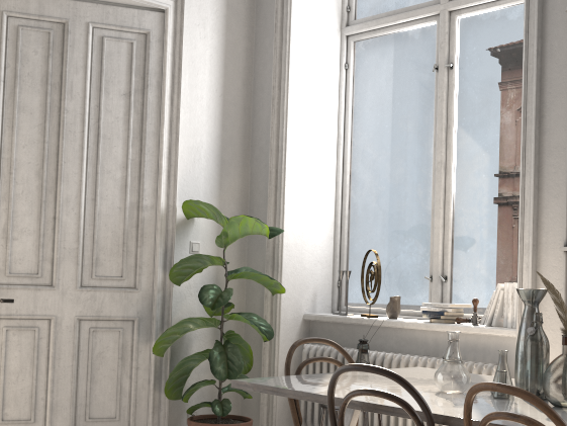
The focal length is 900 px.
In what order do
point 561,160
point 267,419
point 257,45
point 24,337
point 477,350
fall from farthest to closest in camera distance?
point 257,45, point 267,419, point 24,337, point 477,350, point 561,160

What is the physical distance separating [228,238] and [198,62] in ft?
3.97

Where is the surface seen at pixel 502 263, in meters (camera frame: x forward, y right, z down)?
(5.11, 1.26, 0.29)

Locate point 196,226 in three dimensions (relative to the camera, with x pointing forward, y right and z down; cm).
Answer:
(578, -56, 9)

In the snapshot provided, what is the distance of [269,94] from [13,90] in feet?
5.29

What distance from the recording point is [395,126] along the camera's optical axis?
5811mm

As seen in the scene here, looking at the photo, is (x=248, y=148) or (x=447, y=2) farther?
(x=248, y=148)

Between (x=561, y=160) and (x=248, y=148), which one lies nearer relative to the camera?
(x=561, y=160)

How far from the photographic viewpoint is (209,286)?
5277 mm

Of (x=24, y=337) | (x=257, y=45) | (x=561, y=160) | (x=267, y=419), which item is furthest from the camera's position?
(x=257, y=45)

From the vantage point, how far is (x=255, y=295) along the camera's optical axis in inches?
234

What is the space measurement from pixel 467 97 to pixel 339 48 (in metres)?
1.16

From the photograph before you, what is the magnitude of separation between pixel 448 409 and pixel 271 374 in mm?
3084

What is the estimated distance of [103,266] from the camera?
5.50m

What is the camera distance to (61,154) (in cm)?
544

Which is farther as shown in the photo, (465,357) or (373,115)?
(373,115)

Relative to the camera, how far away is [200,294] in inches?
204

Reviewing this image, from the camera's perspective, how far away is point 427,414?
2.62 meters

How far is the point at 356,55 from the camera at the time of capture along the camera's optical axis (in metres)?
6.13

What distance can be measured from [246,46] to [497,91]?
1791 mm

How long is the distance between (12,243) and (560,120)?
3170 mm

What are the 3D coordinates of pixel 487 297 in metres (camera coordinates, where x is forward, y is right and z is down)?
(5.17, 1.19, 0.49)

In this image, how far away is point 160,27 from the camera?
18.6 ft
